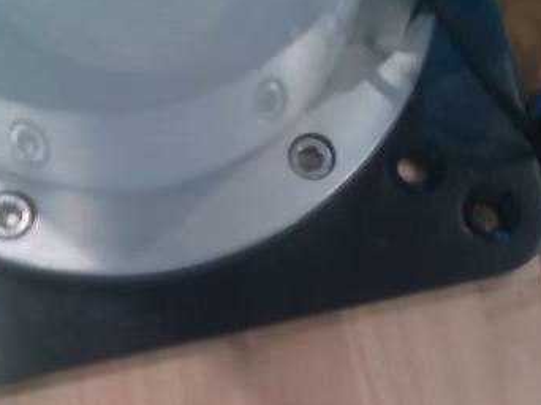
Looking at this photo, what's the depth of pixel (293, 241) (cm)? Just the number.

17.2

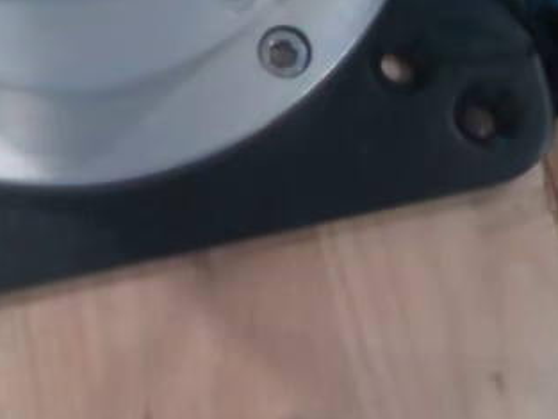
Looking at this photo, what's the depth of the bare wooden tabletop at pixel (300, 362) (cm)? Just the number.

18.5

